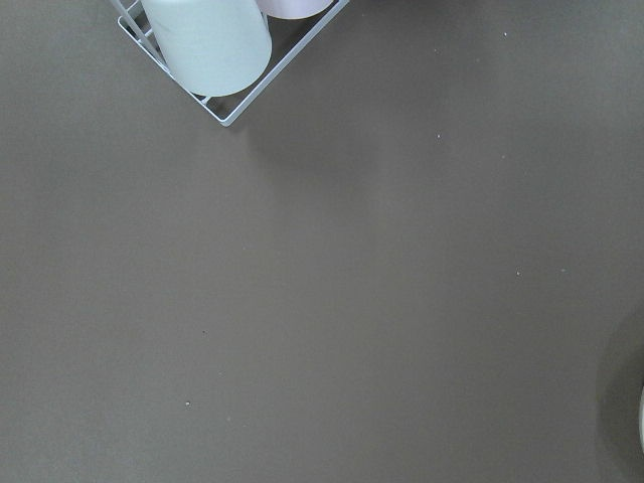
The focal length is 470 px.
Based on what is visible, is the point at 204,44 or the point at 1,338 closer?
the point at 204,44

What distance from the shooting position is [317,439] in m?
0.403

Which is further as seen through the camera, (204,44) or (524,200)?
(524,200)

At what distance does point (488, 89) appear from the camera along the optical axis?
1.367 feet

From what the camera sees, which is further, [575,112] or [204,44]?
[575,112]

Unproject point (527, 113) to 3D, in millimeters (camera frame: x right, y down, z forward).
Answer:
(182, -117, 416)

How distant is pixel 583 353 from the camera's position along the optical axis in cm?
40.6

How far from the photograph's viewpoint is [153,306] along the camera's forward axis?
0.407 meters

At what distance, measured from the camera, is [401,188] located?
1.353ft

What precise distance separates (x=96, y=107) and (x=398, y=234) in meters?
0.291

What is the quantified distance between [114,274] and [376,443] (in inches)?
10.66

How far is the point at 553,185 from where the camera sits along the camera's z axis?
413mm

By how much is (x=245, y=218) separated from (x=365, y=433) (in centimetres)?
21.3

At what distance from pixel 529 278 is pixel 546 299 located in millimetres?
24

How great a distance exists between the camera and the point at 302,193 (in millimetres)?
412

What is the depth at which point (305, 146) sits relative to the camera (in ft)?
1.358

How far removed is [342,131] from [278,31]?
105mm

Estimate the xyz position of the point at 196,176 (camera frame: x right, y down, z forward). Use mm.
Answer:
(-111, -60, 413)

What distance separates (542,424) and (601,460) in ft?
0.196

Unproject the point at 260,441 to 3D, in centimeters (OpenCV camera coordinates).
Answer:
(-5.4, 16.9, 40.2)

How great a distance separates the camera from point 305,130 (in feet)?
1.360
